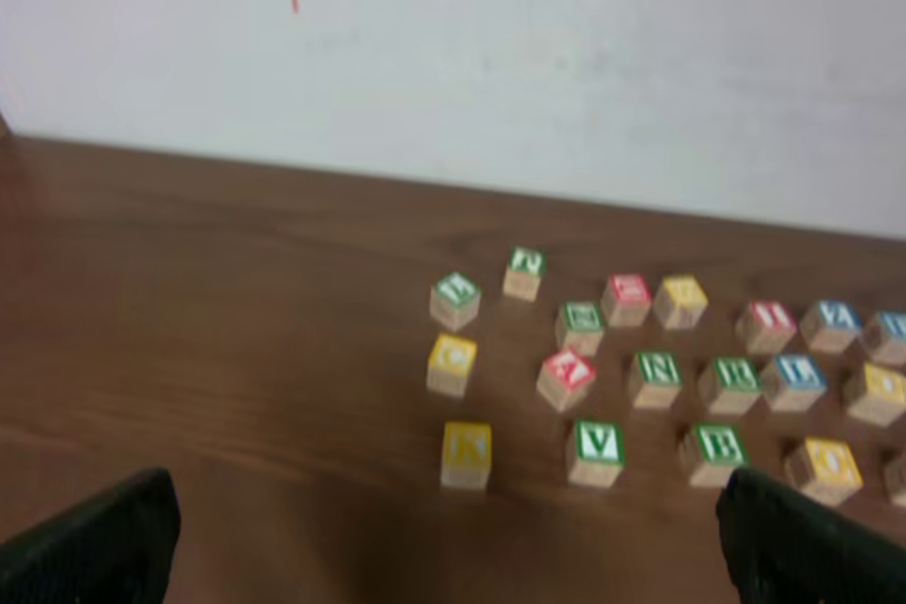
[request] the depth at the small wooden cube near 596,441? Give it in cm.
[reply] Approx. 36.0cm.
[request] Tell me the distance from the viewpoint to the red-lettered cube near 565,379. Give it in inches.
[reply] Approx. 15.5in.
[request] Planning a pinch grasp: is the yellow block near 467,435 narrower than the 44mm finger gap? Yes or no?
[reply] Yes.
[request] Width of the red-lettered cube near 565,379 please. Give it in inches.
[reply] Approx. 1.6in.
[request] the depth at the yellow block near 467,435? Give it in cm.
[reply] Approx. 35.7cm.
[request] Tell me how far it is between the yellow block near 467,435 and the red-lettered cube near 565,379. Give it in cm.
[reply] Approx. 8.6cm.
